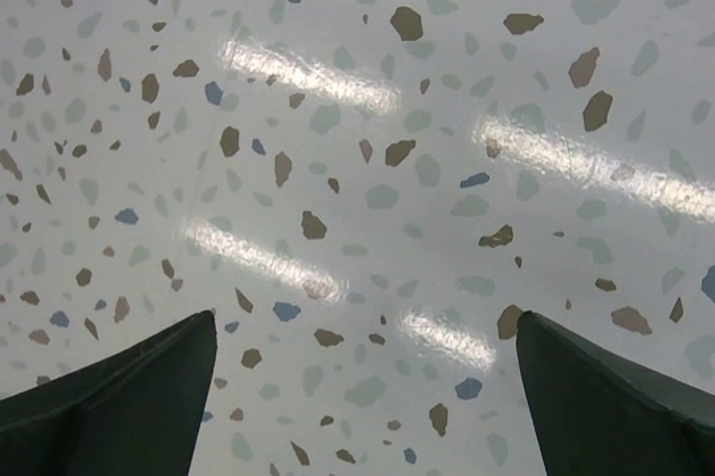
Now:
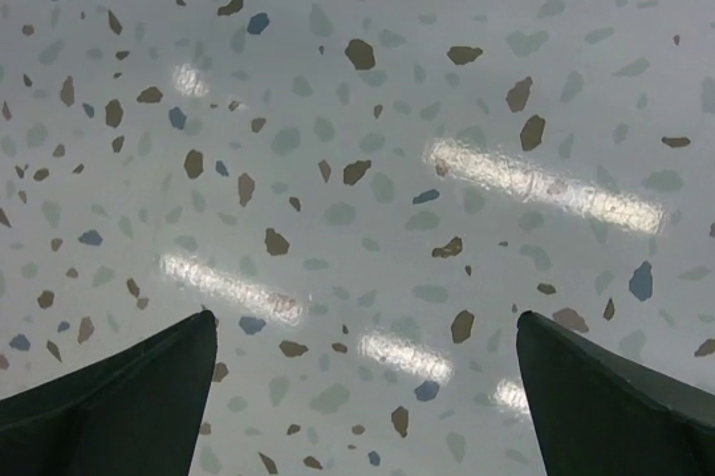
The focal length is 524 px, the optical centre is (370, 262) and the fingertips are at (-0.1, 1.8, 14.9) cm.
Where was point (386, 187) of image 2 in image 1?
[432, 169]
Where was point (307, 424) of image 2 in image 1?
[340, 417]
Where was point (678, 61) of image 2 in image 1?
out of view
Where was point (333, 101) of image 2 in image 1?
[377, 75]
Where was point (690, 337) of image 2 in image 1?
out of view
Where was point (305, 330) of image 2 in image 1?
[341, 319]
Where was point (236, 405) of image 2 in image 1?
[269, 392]
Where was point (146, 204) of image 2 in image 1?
[182, 183]
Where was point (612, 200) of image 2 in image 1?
[687, 188]
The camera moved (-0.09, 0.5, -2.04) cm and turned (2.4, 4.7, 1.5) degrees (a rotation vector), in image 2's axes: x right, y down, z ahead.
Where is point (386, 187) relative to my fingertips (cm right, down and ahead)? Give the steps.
Same point in image 1: (432, 169)
Lens distortion: small
Corrected for the turn = (432, 169) rotated by (-2.4, -4.7, -1.5) degrees = (386, 191)
Parallax in y = 191 - 187 = 4 px, too small to triangulate
Depth by eye ≈ 31.8 cm
Right of the camera = (x - centre x) * depth / focal length = (386 - 370) * 31.8 / 524 = 1.0 cm
Down from the camera = (y - centre y) * depth / focal length = (187 - 262) * 31.8 / 524 = -4.6 cm
From the fingertips = (right, down, depth) - fingertips = (1.0, -4.6, 31.8) - (-0.1, 1.8, 14.9) = (1.1, -6.4, 16.9) cm
Between the fingers? no
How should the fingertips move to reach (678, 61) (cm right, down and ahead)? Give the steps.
Same point in image 1: out of view, so can't triangulate
Depth by eye ≈ 27.7 cm
Right of the camera ≈ 16.6 cm
Down from the camera ≈ -10.8 cm
From the fingertips = (right, down, depth) - fingertips = (16.6, -10.8, 27.7) - (-0.1, 1.8, 14.9) = (16.7, -12.6, 12.8) cm
Between the fingers? no
